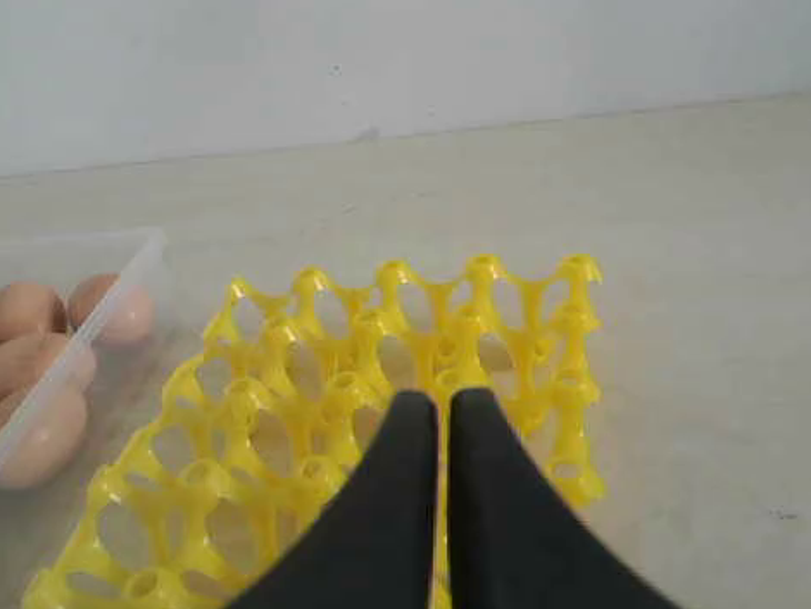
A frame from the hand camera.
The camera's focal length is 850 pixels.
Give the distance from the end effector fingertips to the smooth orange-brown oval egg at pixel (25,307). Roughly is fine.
My estimate: 45 cm.
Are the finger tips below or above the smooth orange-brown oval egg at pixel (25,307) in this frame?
The finger tips appear below the smooth orange-brown oval egg at pixel (25,307) in the frame.
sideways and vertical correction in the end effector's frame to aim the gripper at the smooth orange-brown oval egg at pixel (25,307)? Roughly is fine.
The gripper should go 24 cm left and 15 cm down.
